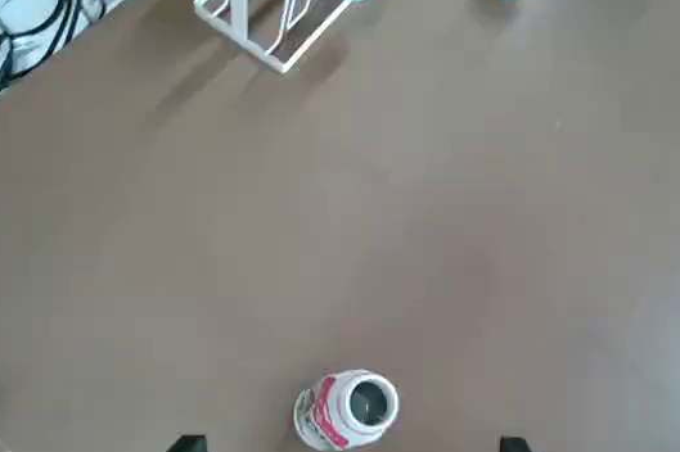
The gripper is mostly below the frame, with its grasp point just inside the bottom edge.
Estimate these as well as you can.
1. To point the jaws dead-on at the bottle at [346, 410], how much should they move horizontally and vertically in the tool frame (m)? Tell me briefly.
It's 0.019 metres left and 0.052 metres down.
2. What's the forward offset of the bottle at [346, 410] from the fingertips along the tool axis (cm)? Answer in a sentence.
To be level with the bottle at [346, 410], the gripper must still advance 15.9 centimetres.
